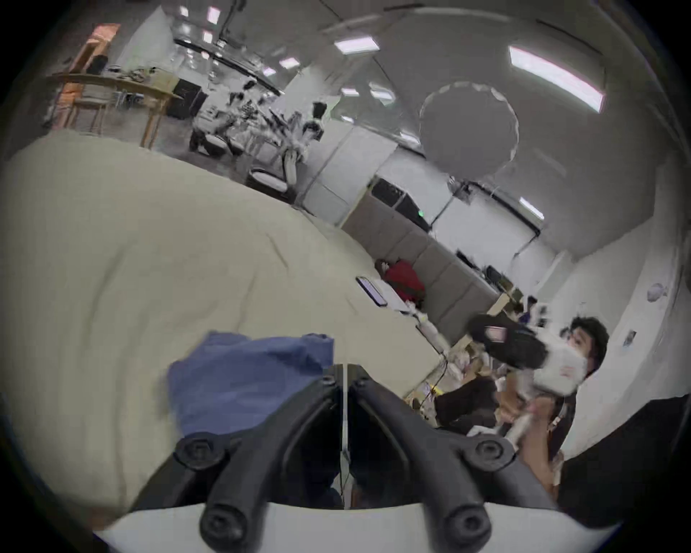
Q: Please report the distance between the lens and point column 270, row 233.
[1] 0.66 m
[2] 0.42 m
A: [1] 0.66 m
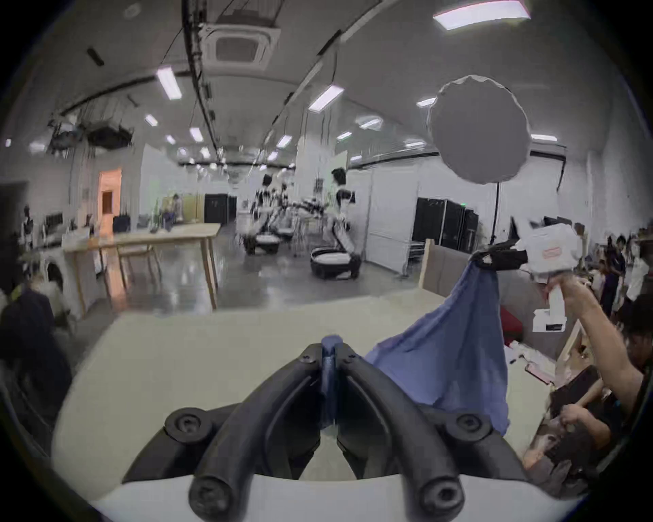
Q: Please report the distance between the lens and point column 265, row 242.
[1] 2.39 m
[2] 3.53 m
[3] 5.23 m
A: [2] 3.53 m
